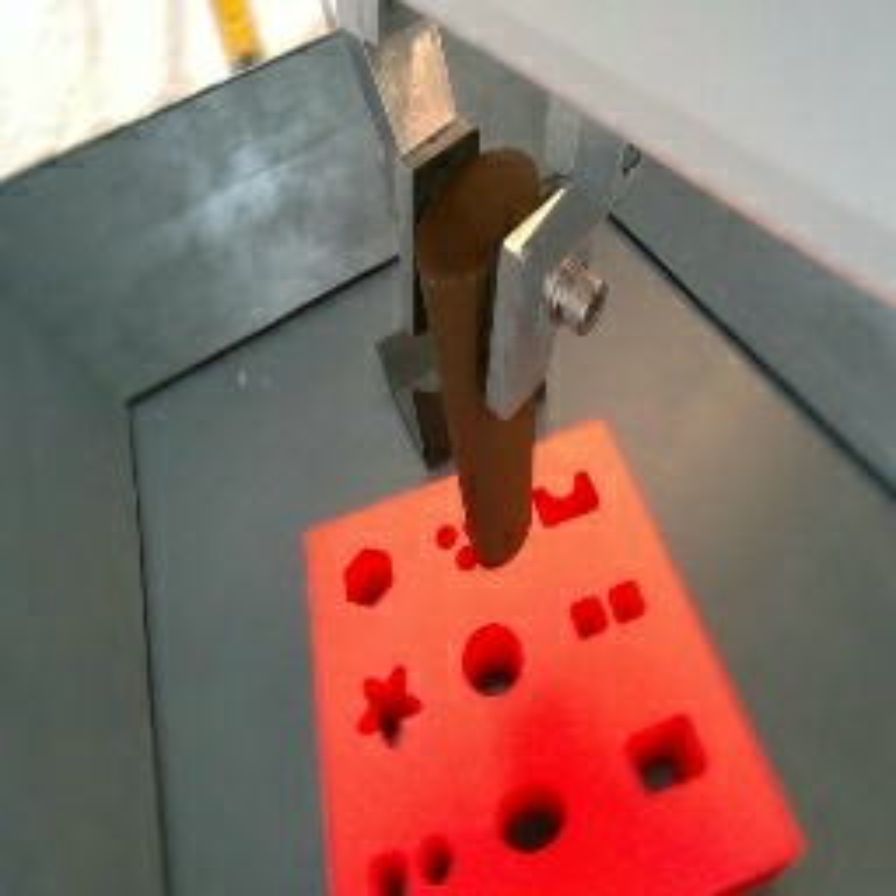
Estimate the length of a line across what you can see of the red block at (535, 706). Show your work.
Physical span: about 22.7 cm
Edge pixels: (328, 785), (707, 641)
Apparent span = sqrt((707 - 328)^2 + (785 - 641)^2) = 405 px
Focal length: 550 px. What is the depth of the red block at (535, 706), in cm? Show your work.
Depth = focal length * physical span / apparent span = 550 * 22.7 / 405 = 30.8 cm
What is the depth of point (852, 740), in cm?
32.4
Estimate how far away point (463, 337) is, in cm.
13.0
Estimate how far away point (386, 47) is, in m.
0.114
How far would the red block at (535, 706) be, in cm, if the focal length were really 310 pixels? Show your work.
Depth = focal length * physical span / apparent span = 310 * 22.7 / 405 = 17.4 cm
